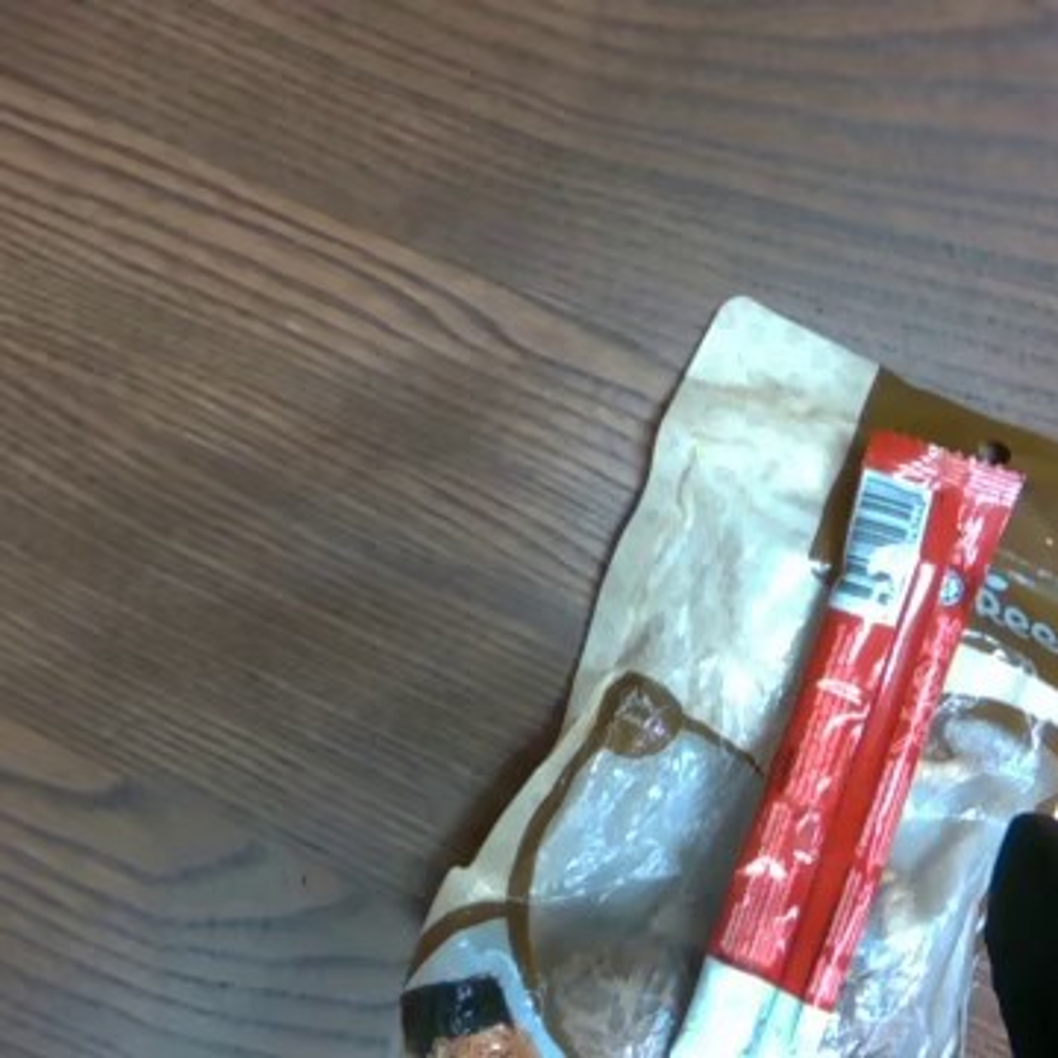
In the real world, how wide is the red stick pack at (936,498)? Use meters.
0.028 m.
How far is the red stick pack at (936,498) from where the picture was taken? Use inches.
8.4 in.
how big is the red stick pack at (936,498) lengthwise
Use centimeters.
12.5 cm.
